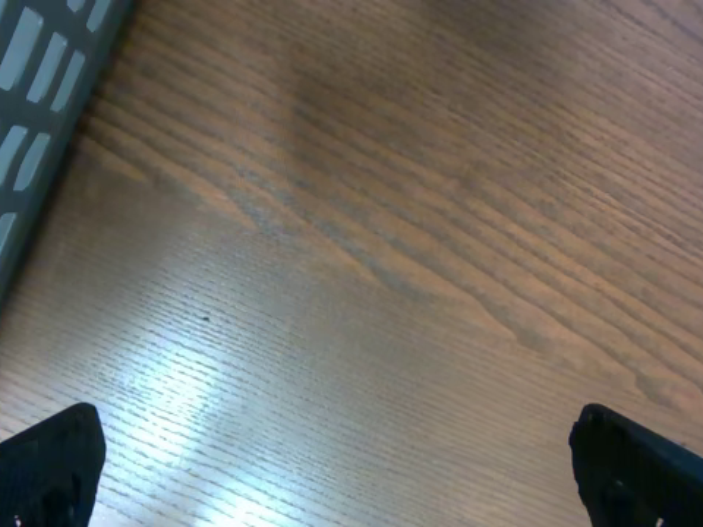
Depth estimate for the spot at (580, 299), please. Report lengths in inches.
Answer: about 11 in
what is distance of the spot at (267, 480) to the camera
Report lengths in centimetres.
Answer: about 27 cm
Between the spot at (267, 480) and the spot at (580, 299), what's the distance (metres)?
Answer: about 0.21 m
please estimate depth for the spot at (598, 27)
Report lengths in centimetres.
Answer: about 27 cm
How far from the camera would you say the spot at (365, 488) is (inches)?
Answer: about 11 in
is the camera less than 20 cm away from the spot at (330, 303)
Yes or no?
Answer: no
